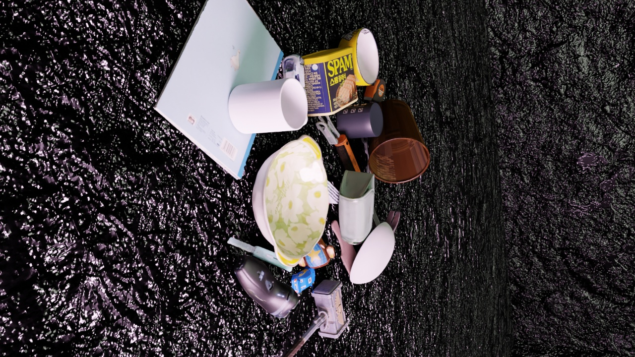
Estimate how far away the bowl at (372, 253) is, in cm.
98.1
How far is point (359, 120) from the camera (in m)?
0.953
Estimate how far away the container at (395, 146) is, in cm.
104.5
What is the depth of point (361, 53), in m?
0.933
